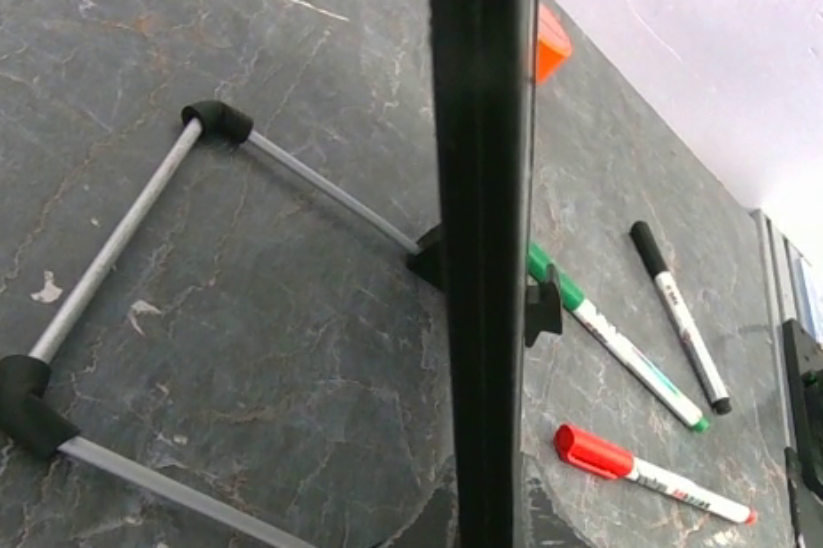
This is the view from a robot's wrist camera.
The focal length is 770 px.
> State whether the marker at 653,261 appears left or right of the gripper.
right
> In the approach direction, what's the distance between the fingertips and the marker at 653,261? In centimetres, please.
29.2
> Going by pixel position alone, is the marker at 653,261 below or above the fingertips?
above
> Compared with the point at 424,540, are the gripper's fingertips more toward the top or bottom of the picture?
top
